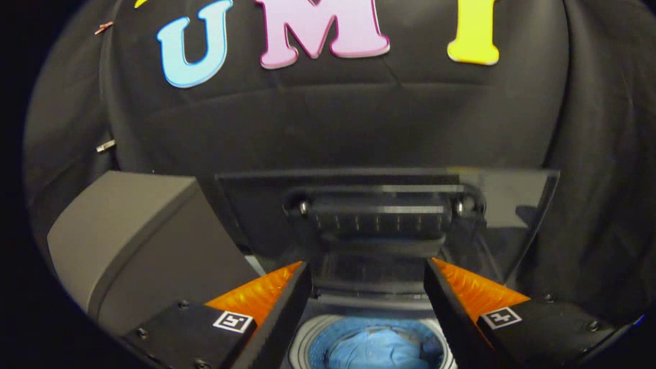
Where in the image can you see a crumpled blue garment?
(374, 356)

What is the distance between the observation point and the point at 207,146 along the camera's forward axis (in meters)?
0.78

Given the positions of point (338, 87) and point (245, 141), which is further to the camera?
point (245, 141)

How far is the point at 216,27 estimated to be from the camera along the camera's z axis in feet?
1.70

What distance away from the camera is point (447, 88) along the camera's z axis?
54.0 cm

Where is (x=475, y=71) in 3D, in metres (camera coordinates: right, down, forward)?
(0.399, -0.358, 0.490)

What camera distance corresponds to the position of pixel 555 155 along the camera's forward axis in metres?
0.56

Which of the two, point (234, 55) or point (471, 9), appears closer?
point (471, 9)

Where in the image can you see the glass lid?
(385, 215)

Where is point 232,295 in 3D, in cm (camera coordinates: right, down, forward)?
(-5.0, 6.3, 9.9)

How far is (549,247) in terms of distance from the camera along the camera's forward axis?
59.7cm

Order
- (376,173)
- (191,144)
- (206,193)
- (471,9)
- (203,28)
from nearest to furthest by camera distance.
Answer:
1. (376,173)
2. (471,9)
3. (203,28)
4. (191,144)
5. (206,193)

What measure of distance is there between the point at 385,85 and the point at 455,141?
0.957 feet

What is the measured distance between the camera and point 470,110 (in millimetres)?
563

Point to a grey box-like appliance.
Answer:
(139, 244)

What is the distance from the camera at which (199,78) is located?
0.63 metres

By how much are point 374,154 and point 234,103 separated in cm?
48.2

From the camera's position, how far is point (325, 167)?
76.1cm

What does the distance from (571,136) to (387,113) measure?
67.0cm

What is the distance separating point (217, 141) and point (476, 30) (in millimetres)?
912
